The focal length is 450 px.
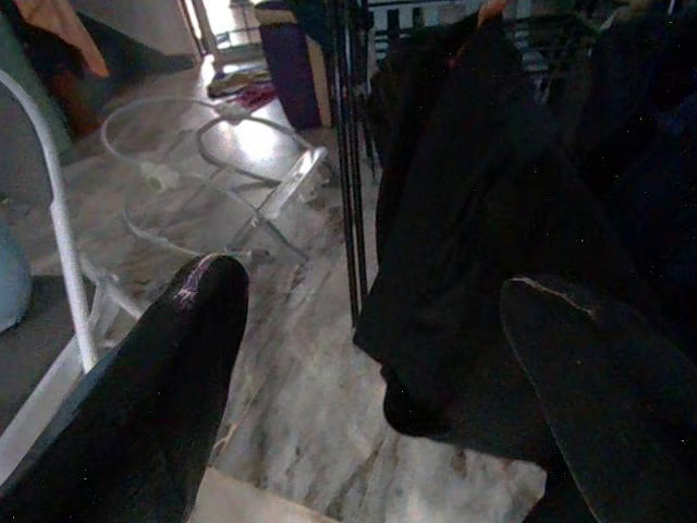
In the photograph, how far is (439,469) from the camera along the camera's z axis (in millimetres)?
739

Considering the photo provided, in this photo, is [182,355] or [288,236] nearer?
[182,355]

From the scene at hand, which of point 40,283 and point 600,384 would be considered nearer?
point 600,384

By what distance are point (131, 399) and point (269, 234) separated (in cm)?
103.1

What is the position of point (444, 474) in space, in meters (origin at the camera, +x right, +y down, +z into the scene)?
(0.155, 0.357, 0.733)

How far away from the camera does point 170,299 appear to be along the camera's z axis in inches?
2.93

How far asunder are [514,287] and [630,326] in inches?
1.09

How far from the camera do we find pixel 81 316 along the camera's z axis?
527 millimetres

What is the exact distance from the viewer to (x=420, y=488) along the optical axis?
71.9 centimetres

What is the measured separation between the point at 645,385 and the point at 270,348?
0.893 metres

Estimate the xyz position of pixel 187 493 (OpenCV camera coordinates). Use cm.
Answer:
(-2.6, 3.7, 7.0)

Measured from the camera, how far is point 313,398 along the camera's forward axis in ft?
2.743

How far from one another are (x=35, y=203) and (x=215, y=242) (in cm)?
64.9

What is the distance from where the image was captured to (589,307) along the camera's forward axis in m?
0.074

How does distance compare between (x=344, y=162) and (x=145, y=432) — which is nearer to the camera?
(x=145, y=432)

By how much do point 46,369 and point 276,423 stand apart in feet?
1.348

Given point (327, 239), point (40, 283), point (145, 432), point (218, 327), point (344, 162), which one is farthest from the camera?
point (327, 239)

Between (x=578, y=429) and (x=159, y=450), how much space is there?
67 millimetres

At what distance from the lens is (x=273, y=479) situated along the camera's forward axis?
73.9 cm

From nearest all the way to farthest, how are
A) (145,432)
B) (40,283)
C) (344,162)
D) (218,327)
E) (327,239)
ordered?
(145,432) < (218,327) < (40,283) < (344,162) < (327,239)

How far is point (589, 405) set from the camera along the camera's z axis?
0.072 meters

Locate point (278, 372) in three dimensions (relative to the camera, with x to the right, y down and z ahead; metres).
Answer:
(-0.145, 0.222, 0.876)

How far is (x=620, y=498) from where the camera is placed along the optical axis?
0.066m
